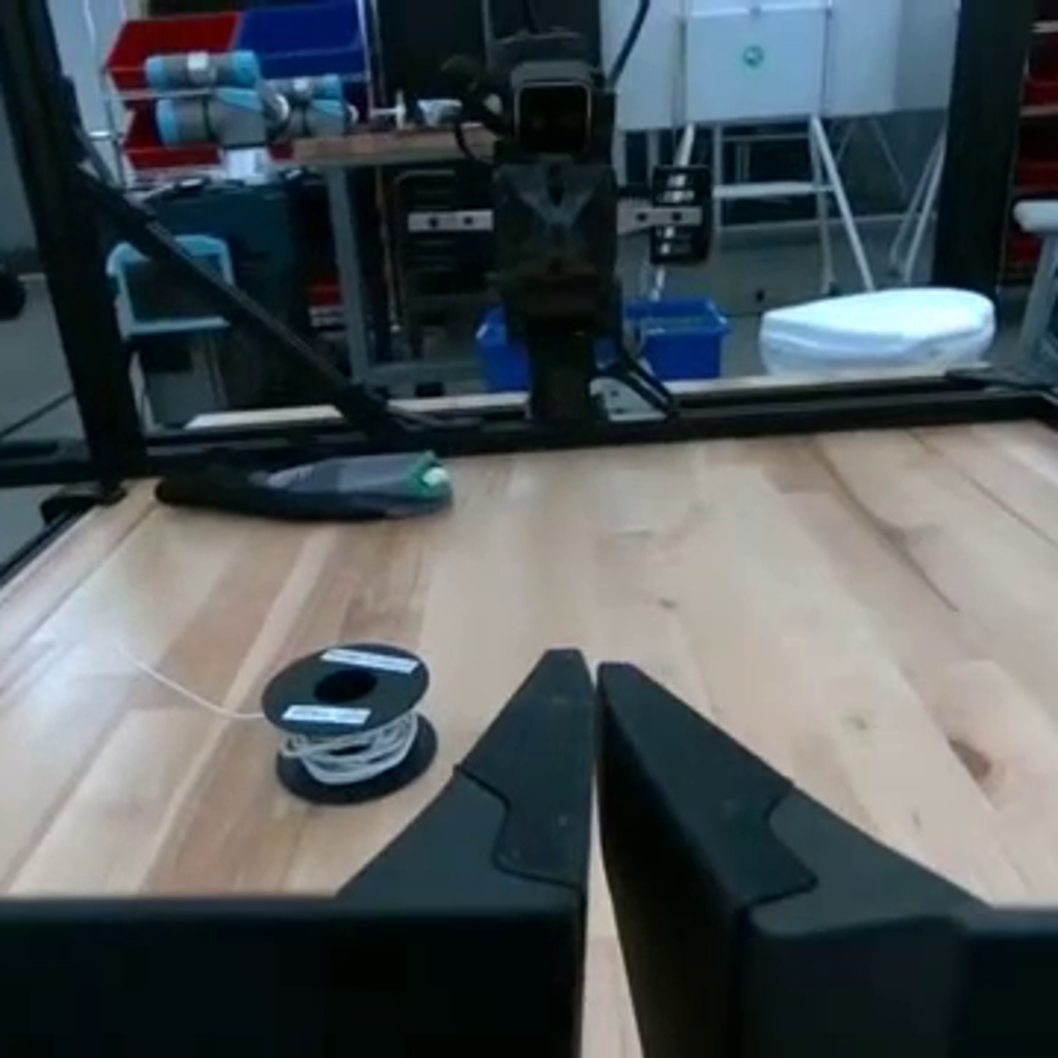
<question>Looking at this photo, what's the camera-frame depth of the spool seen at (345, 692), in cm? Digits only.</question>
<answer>39.5</answer>
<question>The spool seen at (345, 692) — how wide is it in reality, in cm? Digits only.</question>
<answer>5.1</answer>
